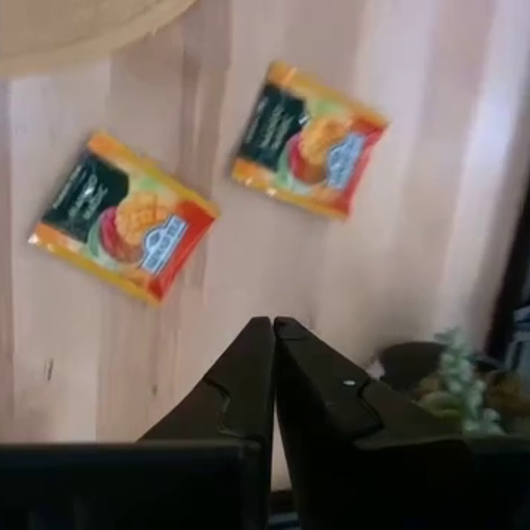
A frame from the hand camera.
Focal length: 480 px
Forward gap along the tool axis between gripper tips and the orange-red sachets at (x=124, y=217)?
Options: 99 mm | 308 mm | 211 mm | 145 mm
145 mm
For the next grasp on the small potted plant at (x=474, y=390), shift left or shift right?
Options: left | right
right
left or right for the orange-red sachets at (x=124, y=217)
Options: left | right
left
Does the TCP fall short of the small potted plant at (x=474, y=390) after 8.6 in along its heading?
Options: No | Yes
No
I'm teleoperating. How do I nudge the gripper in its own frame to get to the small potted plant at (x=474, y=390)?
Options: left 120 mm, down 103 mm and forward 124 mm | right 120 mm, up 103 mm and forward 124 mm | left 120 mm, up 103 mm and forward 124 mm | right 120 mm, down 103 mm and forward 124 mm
right 120 mm, down 103 mm and forward 124 mm
